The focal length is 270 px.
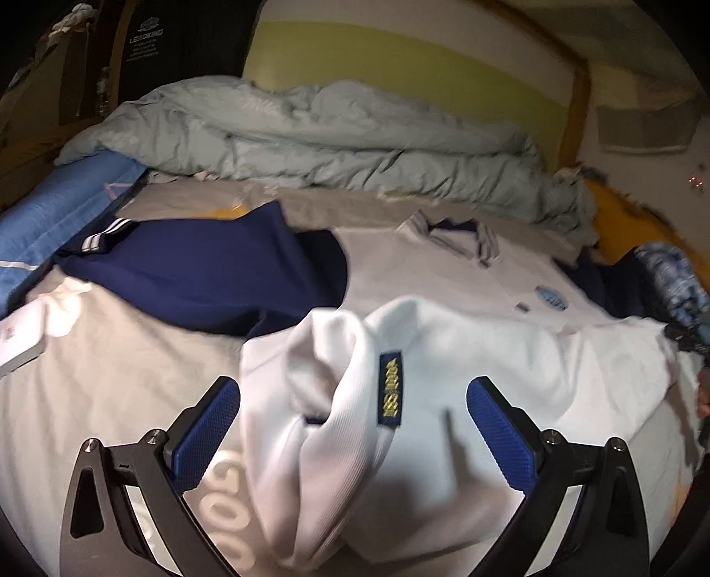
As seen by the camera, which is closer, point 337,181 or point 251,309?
point 251,309

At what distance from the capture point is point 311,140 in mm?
518

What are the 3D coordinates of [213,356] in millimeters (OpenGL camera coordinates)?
(-106, -43, -183)

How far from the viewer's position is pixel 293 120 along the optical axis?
0.49 meters

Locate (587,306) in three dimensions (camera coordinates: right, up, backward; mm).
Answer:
(394, -13, -336)

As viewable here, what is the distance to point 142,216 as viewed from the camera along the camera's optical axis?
376 mm

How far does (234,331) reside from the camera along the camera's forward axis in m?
0.20

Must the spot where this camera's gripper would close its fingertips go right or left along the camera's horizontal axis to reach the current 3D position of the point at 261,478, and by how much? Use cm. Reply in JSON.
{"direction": "left", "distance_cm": 4.8}

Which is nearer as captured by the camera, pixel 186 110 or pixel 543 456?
pixel 543 456

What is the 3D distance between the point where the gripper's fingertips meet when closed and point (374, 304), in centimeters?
14.4

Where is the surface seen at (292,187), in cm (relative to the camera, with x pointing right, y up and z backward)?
(-13.3, 23.8, -53.7)

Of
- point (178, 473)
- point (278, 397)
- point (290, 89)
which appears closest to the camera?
point (178, 473)

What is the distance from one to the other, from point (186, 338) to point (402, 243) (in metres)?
0.32

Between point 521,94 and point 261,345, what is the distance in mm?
1361

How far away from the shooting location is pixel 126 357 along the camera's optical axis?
158 millimetres

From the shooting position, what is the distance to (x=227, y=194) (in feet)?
1.54

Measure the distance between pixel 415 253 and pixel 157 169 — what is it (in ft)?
2.15

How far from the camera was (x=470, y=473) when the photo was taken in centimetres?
13.0

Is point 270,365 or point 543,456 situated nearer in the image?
point 543,456

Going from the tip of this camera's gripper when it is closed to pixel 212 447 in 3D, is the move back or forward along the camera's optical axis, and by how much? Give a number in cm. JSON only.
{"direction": "back", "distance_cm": 5.5}

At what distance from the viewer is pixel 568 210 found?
0.74 meters

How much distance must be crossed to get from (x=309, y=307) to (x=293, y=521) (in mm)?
176

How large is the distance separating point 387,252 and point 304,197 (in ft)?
0.80

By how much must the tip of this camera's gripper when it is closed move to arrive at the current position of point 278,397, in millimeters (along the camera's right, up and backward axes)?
(-45, -24, -21)

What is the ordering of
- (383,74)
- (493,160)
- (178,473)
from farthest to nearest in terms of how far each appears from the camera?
(383,74) > (493,160) > (178,473)

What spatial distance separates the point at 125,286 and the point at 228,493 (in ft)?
0.74

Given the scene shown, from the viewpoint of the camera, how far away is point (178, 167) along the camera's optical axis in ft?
1.68
